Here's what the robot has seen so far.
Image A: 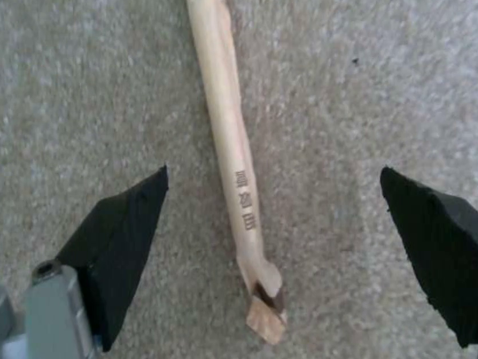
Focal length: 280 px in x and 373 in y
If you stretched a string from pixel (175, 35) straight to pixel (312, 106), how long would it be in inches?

3.2 inches

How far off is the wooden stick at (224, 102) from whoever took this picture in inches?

5.4 inches

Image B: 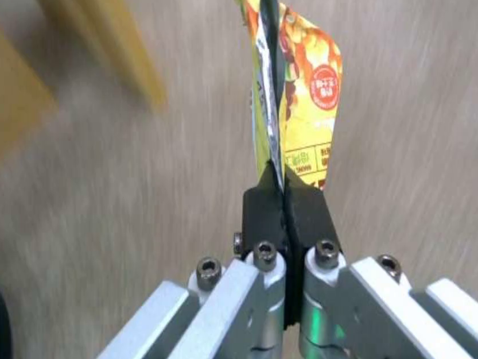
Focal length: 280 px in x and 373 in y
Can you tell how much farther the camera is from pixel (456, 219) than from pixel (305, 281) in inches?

5.9 inches

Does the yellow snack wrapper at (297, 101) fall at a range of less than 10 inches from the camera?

yes

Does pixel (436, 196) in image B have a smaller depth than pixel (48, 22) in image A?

no

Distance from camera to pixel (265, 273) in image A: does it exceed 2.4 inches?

yes

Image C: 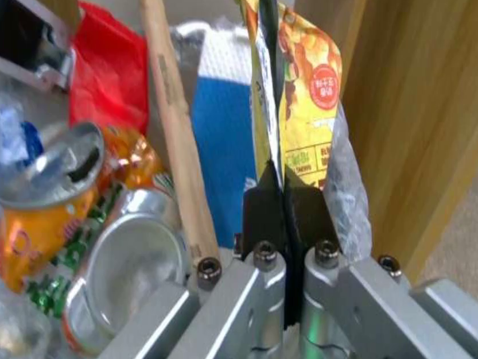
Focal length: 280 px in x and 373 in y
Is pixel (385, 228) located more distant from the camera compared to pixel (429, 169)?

yes

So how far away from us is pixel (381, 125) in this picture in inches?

18.9 inches

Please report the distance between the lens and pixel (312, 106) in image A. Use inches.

6.0 inches

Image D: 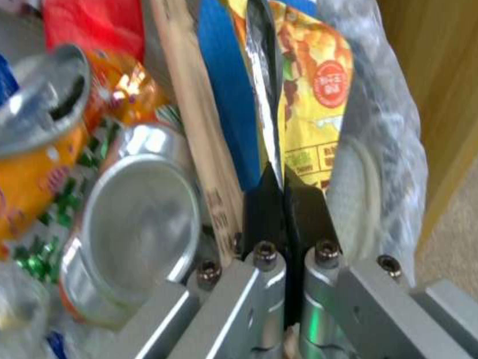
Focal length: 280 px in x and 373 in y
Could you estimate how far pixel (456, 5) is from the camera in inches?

13.0 inches

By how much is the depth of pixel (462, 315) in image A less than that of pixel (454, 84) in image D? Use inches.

10.1 inches

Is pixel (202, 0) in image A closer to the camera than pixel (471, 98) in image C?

yes

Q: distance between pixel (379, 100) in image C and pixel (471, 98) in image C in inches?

7.2 inches

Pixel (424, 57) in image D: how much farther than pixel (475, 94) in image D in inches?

3.1 inches

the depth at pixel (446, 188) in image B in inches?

10.0 inches

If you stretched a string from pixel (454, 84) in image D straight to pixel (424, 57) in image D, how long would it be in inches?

2.6 inches

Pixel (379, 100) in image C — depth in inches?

18.9 inches

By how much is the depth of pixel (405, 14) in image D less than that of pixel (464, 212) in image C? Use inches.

10.6 inches

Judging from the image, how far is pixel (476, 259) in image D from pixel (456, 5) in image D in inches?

13.3 inches

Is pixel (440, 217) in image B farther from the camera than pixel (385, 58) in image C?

no

